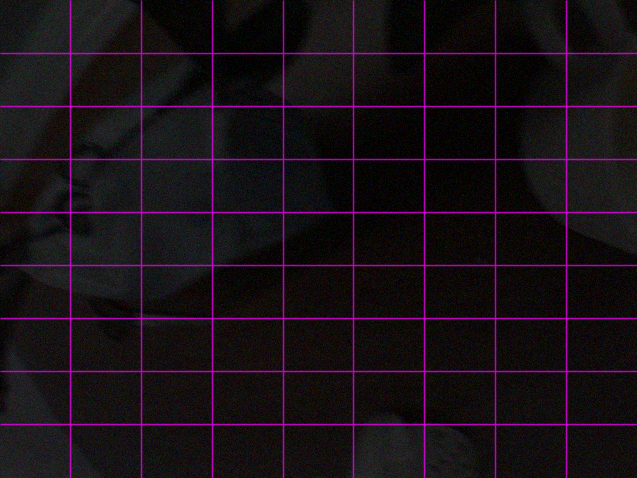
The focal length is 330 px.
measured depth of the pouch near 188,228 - 6 in
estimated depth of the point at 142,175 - 4 in
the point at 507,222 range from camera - 7 in
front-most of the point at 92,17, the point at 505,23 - the point at 505,23
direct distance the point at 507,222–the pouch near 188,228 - 7 in
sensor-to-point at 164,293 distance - 7 in
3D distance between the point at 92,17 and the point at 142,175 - 10 in
